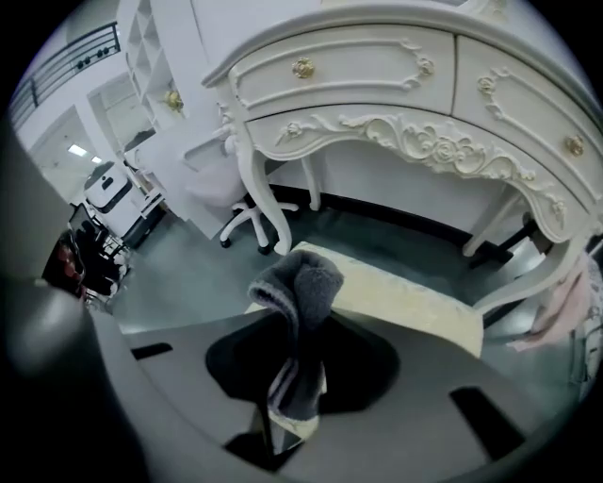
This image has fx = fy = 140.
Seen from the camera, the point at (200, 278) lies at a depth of 78.7 centimetres.
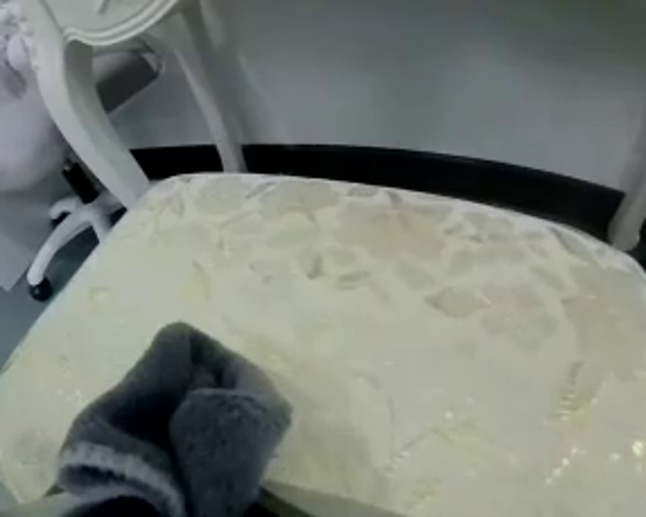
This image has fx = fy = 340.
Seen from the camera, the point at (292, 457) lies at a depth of 11.1 centimetres.
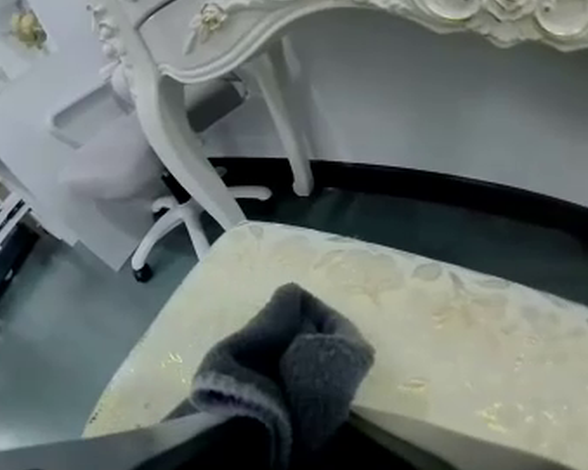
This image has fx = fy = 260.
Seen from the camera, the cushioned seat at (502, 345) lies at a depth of 10.1 centimetres.
